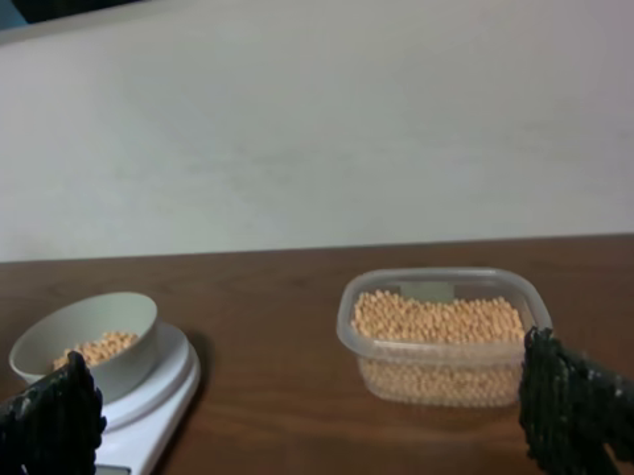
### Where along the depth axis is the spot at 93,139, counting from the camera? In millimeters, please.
641

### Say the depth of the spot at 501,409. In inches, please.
13.4

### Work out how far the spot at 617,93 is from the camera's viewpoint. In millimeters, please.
519

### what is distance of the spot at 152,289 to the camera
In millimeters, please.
596

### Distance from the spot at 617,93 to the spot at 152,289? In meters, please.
0.642

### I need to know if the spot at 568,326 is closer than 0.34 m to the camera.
No.

